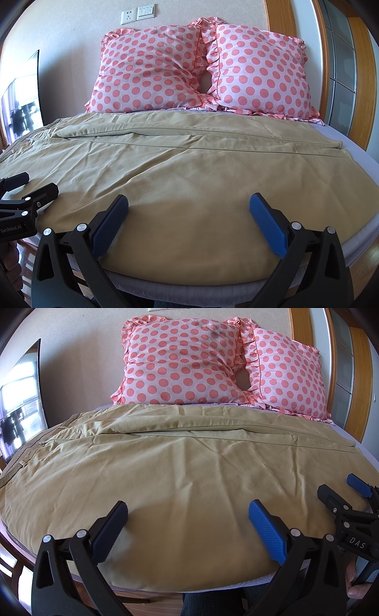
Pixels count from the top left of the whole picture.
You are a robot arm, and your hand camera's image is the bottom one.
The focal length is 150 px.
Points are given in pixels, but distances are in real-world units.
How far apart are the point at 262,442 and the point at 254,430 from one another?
3.4 cm

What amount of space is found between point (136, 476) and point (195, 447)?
0.089m

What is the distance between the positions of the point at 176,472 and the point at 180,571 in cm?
10.1

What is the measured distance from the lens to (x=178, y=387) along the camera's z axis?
386mm

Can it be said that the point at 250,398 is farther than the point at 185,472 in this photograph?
Yes

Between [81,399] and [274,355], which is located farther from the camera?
[81,399]

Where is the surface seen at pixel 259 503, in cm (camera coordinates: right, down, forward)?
(5.5, 3.1, 10.1)

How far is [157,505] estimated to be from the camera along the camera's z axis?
12.0cm

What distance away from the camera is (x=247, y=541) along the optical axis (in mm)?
90

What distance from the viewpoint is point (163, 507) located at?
0.118 m

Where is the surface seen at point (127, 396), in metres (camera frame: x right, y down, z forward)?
(-0.190, -0.205, 0.388)

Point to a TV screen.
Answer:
(21, 412)

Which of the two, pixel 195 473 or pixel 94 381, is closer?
pixel 195 473

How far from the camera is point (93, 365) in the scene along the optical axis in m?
0.458

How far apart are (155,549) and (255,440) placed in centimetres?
20.3

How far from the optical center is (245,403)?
43.9 cm

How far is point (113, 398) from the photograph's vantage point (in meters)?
0.433

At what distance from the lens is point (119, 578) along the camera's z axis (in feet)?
0.214
